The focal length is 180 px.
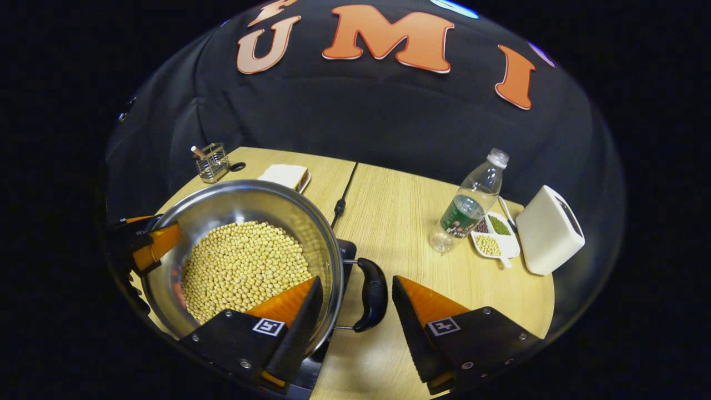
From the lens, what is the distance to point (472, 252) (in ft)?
1.024

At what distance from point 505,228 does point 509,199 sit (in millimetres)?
323

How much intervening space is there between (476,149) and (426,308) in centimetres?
60.2

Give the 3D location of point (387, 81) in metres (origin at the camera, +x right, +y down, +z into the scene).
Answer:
(0.089, -0.397, 0.389)

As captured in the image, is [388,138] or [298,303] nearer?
[298,303]

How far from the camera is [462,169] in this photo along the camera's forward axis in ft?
1.767

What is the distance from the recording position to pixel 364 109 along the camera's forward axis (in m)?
0.467

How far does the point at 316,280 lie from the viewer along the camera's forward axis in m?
0.132

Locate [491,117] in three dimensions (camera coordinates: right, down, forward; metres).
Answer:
(0.436, -0.317, 0.379)

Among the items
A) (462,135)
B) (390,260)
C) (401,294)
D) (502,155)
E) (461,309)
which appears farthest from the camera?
(462,135)

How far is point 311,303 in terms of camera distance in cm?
10.2

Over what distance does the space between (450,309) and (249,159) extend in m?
0.622

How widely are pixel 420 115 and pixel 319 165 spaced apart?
0.357m

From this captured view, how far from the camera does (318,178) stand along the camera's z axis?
437 millimetres

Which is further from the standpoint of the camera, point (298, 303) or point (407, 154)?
point (407, 154)

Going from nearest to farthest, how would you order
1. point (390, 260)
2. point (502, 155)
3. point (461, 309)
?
point (461, 309) < point (502, 155) < point (390, 260)

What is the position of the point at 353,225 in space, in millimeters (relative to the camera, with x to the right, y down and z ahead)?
(-7, 48, 340)

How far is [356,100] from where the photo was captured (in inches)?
17.46

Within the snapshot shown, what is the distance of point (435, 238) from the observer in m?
0.314

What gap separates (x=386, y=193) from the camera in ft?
1.401

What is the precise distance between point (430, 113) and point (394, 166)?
24.8 cm

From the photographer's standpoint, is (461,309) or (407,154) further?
(407,154)

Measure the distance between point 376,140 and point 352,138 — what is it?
0.079m
